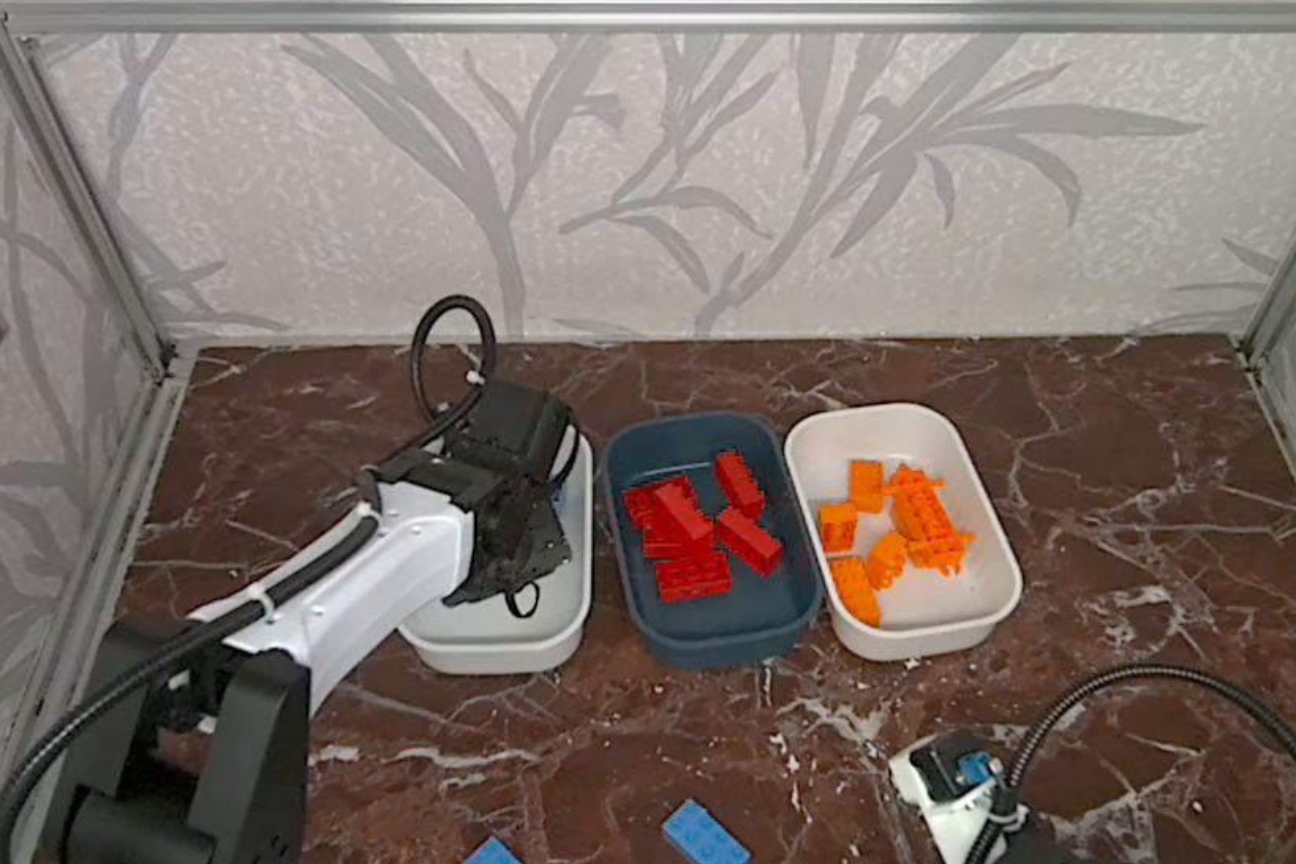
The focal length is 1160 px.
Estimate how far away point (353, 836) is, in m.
0.899
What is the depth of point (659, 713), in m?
0.963
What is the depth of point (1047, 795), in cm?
92.3
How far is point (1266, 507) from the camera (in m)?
1.105
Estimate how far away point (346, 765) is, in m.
0.934
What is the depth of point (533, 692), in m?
0.975
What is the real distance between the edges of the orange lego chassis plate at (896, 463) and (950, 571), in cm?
11.3
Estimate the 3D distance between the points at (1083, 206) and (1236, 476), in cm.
30.3
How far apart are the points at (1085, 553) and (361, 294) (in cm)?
76.9
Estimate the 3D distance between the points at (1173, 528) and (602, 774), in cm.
57.9
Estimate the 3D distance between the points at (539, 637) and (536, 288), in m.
0.432
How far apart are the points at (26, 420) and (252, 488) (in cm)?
20.3
